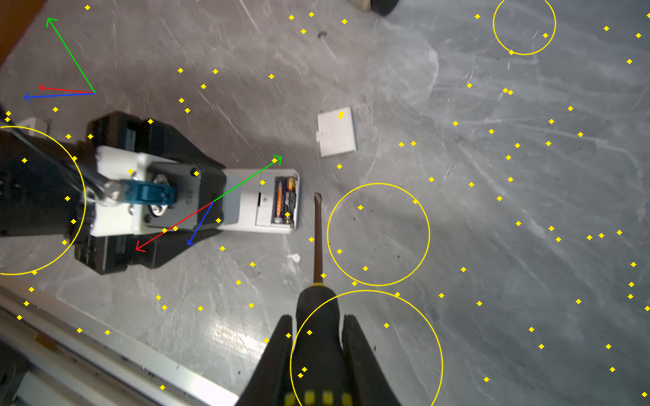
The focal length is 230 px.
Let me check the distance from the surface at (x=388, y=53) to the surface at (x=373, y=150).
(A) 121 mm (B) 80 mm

(A)

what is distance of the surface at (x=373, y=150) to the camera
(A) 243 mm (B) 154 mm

(A)

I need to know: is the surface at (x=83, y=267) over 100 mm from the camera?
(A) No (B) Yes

(B)

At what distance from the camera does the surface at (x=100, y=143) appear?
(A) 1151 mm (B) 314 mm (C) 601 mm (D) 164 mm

(D)

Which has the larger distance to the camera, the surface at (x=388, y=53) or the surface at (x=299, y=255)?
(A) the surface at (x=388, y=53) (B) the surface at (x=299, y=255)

(A)

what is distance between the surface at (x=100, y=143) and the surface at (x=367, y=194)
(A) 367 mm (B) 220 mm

(B)

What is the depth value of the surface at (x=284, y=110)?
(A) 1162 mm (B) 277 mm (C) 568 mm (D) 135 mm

(B)

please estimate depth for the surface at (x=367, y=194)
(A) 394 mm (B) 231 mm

(B)

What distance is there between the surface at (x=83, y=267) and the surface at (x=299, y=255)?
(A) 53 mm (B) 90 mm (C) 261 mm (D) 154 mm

(C)

